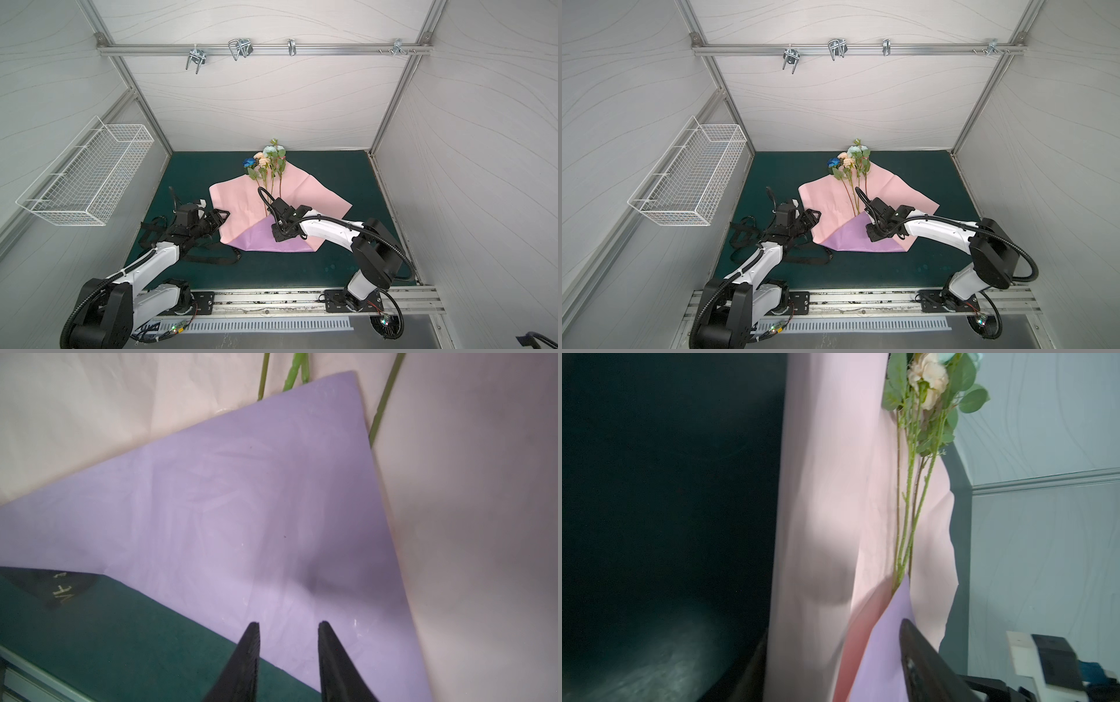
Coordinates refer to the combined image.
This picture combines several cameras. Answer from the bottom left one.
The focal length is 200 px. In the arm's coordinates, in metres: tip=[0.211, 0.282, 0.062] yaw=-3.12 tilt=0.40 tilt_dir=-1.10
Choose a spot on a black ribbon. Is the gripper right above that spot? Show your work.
Black ribbon: at (57, 589)
Where the gripper would land: (294, 589)
Offset right in the image ≈ -0.186 m
Offset up in the image ≈ -0.006 m
Image right, in the arm's axes = (cos(yaw), sin(yaw)) = (cos(-3.12), sin(-3.12)) = (-1.000, -0.022)
Image up, in the arm's axes = (-sin(yaw), cos(yaw)) = (0.022, -1.000)
Move = offset right · image right + offset up · image up = -0.186 · (-1.000, -0.022) + (-0.006) · (0.022, -1.000) = (0.186, 0.010) m
New position = tip + move = (0.211, 0.282) + (0.186, 0.010) = (0.397, 0.292) m
Length of the move = √(0.186² + 0.010²) = 0.186 m
Lined up (within 0.02 m)? 0.186 ≥ 0.02, so no
